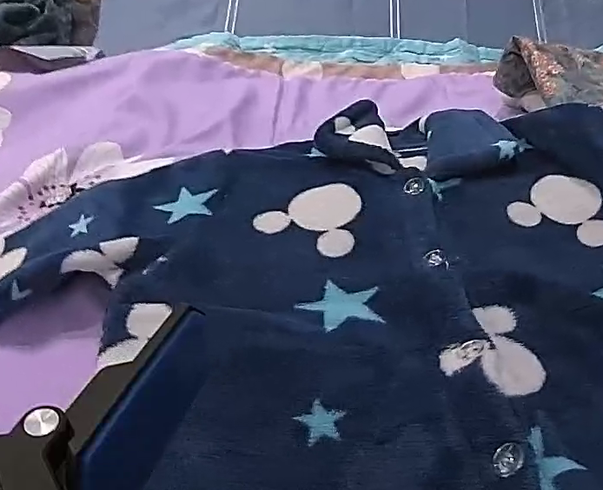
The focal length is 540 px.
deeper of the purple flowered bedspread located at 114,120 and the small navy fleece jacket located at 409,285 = The purple flowered bedspread
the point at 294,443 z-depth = 25.5 cm
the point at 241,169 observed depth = 47.3 cm
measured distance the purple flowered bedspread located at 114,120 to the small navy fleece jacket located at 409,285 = 48.5 cm
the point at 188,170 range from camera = 47.9 cm
